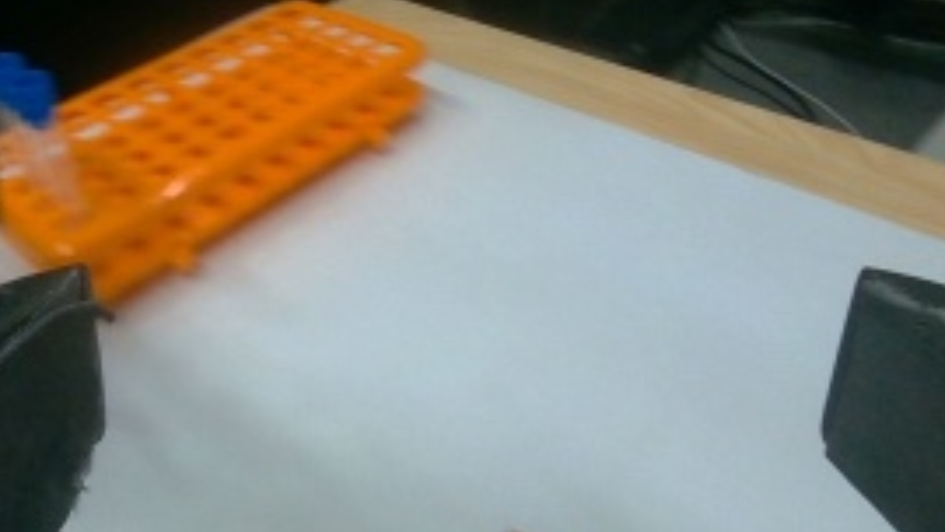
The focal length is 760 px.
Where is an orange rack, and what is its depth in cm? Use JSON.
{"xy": [208, 131], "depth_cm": 38.8}
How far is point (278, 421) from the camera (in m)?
0.305
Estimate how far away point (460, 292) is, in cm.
35.0
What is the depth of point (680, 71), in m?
1.678
